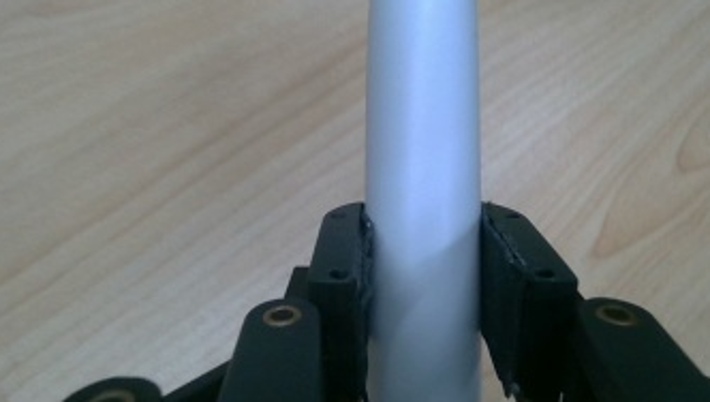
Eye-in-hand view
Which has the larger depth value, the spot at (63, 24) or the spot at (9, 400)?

the spot at (63, 24)

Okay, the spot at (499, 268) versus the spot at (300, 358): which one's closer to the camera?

the spot at (300, 358)

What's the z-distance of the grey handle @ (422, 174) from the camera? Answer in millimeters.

90 millimetres

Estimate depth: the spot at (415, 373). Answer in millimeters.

87 millimetres

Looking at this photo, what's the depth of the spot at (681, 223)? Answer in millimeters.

179 millimetres

